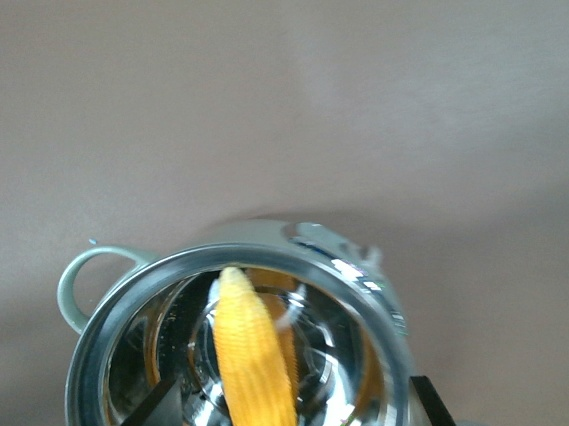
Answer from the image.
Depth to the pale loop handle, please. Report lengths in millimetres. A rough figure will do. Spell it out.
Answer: Two hundred fifty-eight millimetres
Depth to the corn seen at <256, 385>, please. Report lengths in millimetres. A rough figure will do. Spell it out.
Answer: Two hundred sixty-two millimetres
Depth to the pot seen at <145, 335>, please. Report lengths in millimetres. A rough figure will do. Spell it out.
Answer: Two hundred ninety-seven millimetres
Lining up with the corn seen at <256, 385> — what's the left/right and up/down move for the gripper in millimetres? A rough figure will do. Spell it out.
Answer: Left thirty-three millimetres and down forty-nine millimetres
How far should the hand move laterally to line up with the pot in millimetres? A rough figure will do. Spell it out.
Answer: Left one hundred twenty-five millimetres
